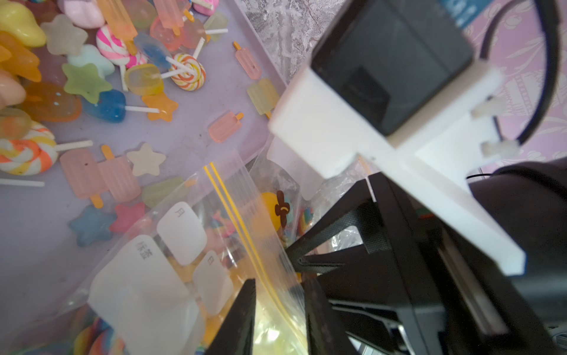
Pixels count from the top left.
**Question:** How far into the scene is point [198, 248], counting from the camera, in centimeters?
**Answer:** It's roughly 10.1 centimeters from the lens.

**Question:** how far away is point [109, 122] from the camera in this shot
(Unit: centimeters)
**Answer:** About 13.0 centimeters from the camera.

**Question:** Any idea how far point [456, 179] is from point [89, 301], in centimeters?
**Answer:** roughly 14.8 centimeters

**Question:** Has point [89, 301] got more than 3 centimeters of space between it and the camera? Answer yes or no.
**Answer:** yes

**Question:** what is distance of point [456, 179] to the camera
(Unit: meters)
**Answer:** It's roughly 0.073 meters from the lens.

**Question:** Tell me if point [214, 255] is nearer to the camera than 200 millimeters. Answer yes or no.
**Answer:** yes

